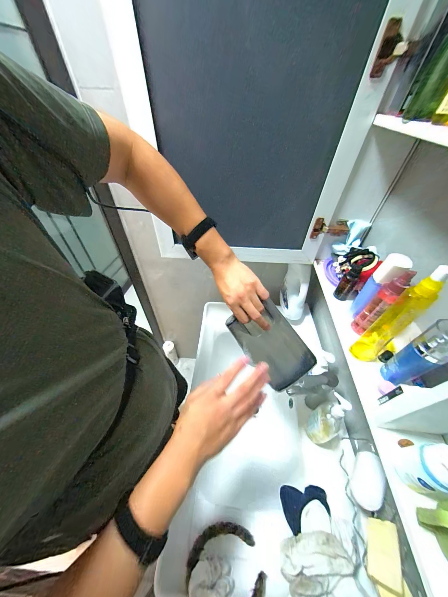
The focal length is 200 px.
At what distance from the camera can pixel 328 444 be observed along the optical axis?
0.60 metres

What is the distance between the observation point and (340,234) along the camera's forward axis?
22.05 inches

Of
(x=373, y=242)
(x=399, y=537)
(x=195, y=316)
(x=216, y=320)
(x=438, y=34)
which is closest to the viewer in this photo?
(x=438, y=34)

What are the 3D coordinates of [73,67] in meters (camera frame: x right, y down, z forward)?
(-0.397, -0.610, 0.533)

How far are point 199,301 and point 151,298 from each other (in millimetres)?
261

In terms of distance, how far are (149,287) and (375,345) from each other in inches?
37.23

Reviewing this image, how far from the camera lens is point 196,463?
0.954 ft

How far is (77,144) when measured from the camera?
0.24 m

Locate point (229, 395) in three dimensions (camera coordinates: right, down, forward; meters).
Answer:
(0.009, 0.153, 0.321)

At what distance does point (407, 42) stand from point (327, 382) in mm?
682

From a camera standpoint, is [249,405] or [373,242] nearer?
[249,405]

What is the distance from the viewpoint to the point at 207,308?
3.036ft

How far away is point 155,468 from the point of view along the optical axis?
0.29m

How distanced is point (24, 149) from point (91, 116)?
4.34 inches

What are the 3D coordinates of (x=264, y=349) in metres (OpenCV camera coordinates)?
(0.099, 0.127, 0.501)

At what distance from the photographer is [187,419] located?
31.6 centimetres

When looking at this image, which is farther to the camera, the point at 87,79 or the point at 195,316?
the point at 195,316

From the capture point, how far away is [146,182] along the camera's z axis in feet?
1.10

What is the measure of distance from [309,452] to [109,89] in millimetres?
1151

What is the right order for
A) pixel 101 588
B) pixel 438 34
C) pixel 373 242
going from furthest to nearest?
1. pixel 373 242
2. pixel 438 34
3. pixel 101 588

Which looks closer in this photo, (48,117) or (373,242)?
(48,117)

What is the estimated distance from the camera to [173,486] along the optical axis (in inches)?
10.78
